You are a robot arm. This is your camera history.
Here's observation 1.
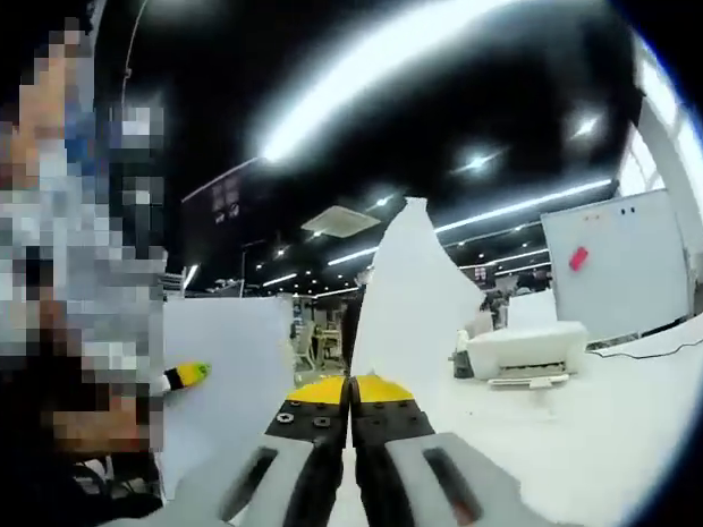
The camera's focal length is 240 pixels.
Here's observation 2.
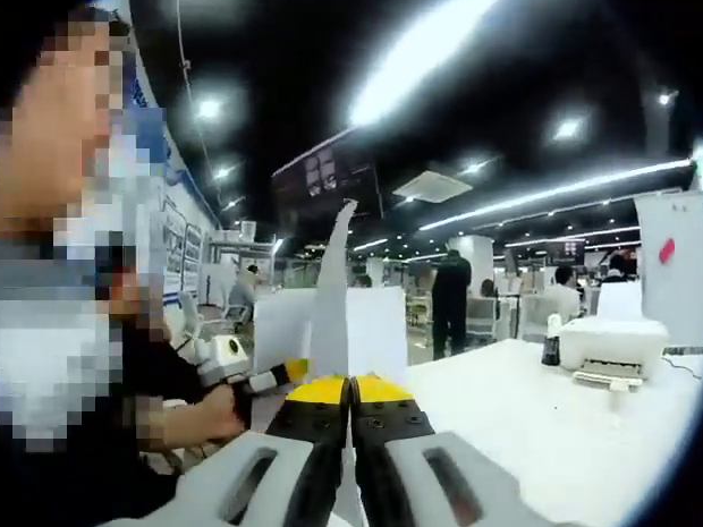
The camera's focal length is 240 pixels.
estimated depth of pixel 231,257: 4.78 m
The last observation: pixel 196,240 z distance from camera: 3.39 m
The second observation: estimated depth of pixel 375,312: 0.32 m
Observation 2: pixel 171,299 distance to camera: 2.32 m
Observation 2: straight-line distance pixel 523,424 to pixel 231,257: 5.40 m
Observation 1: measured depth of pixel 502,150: 2.31 m
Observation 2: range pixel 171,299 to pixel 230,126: 2.26 m
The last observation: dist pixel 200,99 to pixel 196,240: 2.41 m
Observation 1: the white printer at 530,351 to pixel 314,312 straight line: 4.66 m
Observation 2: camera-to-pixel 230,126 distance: 2.29 m
